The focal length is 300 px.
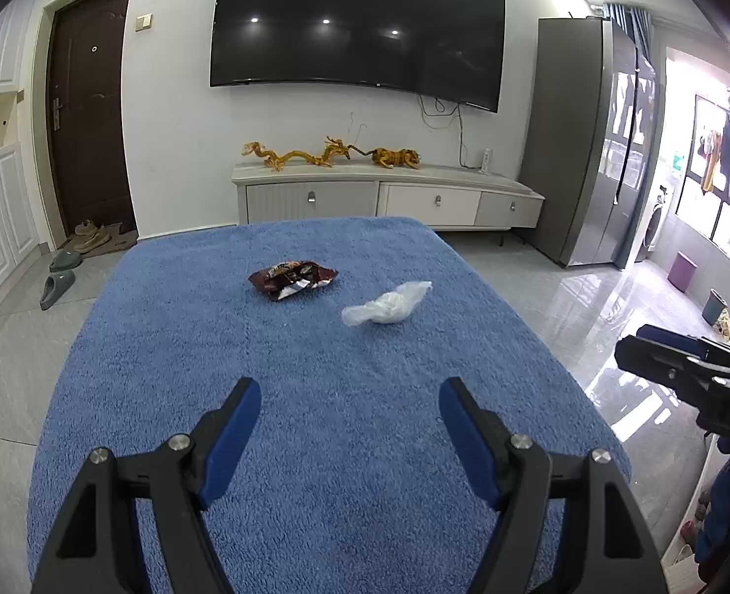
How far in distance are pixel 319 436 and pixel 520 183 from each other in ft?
7.225

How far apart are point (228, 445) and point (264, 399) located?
0.176 m

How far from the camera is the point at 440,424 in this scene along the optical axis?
0.771 feet

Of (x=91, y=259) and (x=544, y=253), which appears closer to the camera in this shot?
(x=91, y=259)

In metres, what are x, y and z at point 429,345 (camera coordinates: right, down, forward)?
(0.069, 0.051, 0.315)

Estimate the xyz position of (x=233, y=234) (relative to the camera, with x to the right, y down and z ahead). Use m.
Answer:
(-0.227, -0.108, 0.480)

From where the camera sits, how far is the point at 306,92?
1.169 meters

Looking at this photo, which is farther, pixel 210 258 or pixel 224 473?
pixel 210 258

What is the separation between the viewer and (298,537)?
0.148m

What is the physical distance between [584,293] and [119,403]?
197.7 cm

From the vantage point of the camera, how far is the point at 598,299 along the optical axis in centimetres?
140.7

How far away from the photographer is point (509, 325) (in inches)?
13.89

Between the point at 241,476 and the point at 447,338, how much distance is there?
248 mm

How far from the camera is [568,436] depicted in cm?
22.1

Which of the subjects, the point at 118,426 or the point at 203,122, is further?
the point at 203,122

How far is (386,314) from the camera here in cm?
31.9

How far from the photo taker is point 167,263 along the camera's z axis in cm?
39.5
